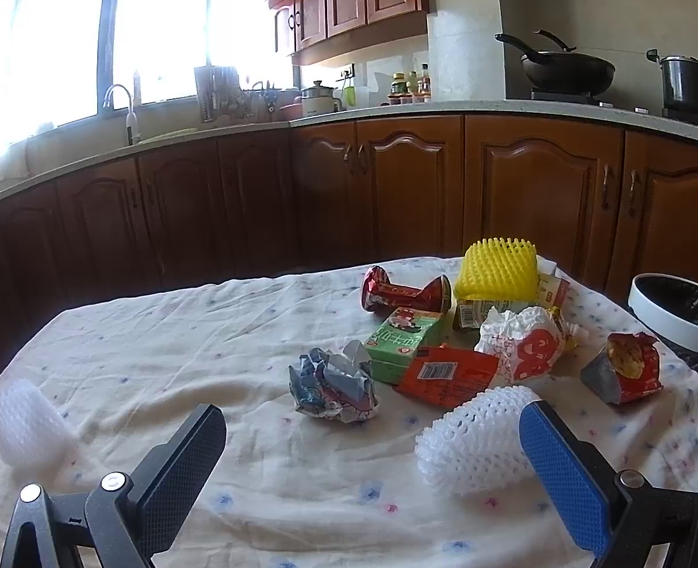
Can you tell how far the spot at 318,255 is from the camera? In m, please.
1.676 m

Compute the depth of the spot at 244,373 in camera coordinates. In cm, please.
32.8 cm

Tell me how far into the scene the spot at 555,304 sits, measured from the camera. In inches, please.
13.8 in

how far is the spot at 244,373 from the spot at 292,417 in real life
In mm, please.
84 mm

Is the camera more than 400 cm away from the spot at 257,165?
no

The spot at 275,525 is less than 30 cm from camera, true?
yes

